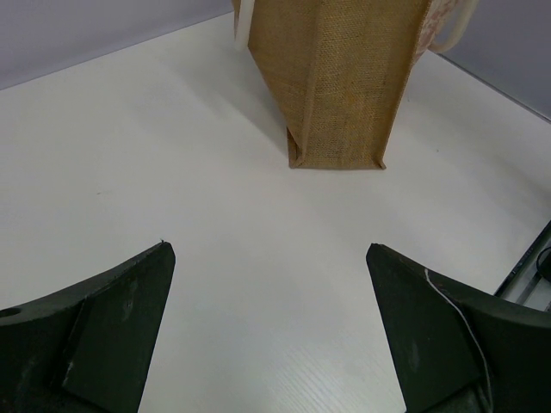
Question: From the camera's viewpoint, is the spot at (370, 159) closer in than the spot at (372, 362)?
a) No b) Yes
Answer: a) No

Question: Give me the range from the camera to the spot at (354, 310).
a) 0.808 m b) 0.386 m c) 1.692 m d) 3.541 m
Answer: b) 0.386 m

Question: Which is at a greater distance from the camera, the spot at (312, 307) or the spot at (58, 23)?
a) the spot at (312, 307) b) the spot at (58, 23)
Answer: b) the spot at (58, 23)

